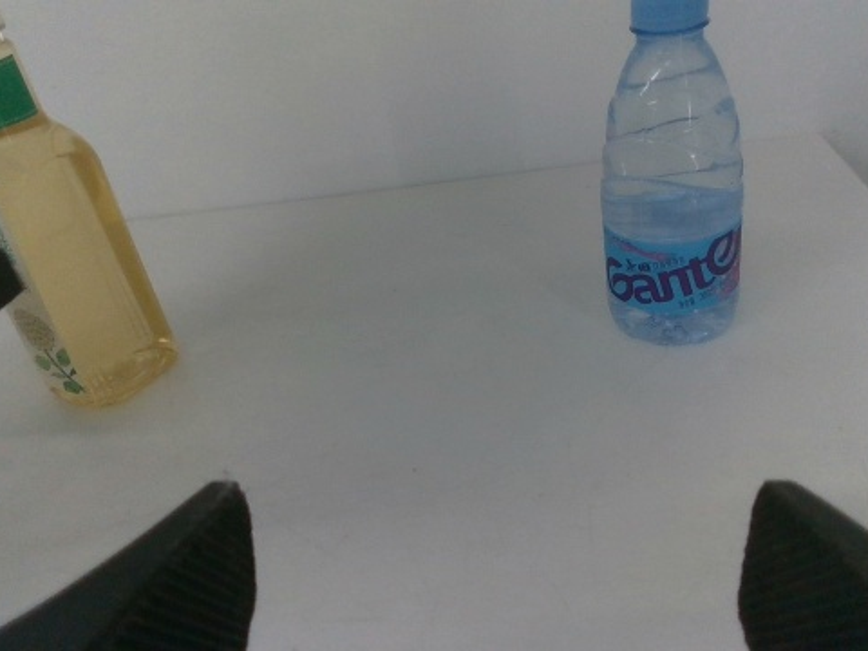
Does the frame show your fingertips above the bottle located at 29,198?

no

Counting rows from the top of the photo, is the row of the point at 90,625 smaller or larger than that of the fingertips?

larger

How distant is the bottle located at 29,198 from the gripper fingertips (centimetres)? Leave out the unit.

33.4

